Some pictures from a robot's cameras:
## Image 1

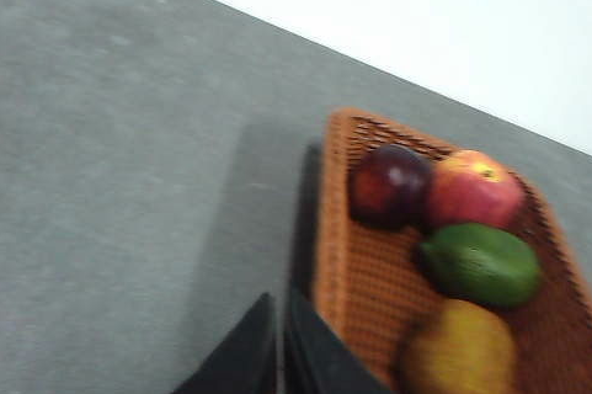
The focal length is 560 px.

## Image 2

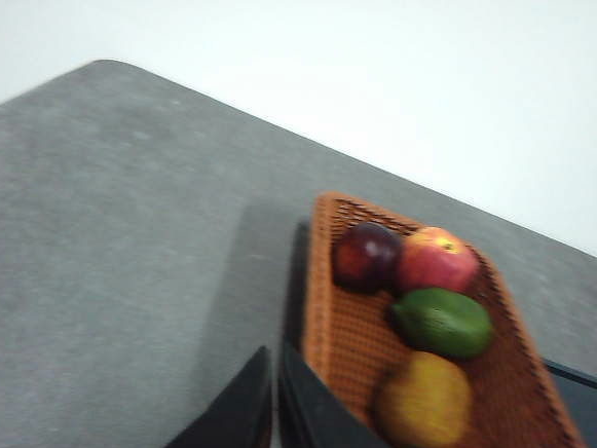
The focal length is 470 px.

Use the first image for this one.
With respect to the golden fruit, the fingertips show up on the left side of the frame.
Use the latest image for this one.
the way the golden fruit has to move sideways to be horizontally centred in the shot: left.
